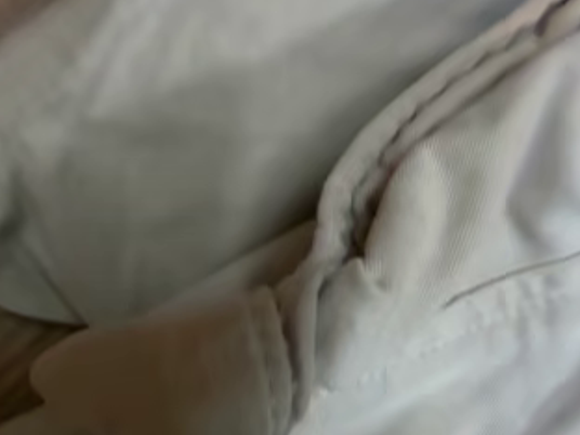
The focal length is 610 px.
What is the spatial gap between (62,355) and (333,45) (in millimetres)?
117

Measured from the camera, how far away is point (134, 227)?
0.531ft

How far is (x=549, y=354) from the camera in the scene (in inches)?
7.56

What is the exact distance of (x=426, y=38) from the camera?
19.2 centimetres

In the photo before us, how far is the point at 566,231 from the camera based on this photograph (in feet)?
0.647

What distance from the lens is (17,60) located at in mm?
155

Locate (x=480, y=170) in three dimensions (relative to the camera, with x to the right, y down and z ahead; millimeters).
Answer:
(55, -14, 188)

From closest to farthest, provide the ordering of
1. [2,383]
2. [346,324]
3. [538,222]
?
[2,383] → [346,324] → [538,222]

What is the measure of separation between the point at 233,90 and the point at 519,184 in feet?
0.298

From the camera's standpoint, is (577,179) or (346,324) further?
(577,179)

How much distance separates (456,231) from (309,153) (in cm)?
4.9

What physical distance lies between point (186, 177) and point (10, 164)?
4.7 centimetres

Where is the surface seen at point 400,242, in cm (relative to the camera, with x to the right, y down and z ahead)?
(3.1, 0.7, 17.7)

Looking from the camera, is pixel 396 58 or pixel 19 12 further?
pixel 396 58

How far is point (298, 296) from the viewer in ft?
0.542

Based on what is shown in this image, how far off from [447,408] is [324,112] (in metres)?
0.093

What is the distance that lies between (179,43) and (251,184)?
0.044m

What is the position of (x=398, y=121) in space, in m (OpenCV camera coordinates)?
(0.031, -0.027, 0.182)

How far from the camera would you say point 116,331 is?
0.148 metres

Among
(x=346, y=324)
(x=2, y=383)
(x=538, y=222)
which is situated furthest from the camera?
(x=538, y=222)

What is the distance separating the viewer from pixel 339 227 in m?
0.172

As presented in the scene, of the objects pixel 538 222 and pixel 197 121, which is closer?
pixel 197 121

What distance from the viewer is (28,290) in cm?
15.2
